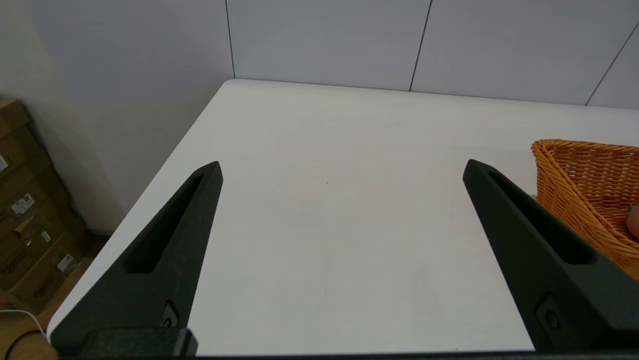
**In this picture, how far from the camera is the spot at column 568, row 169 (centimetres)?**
42.8 cm.

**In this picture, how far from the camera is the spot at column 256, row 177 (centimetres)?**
44.5 cm.

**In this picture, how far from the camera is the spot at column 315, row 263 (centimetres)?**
34.5 cm.

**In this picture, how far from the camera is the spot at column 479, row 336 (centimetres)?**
29.8 cm.

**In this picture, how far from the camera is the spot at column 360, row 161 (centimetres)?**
49.3 cm.

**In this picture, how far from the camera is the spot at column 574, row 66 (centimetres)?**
66.9 cm.

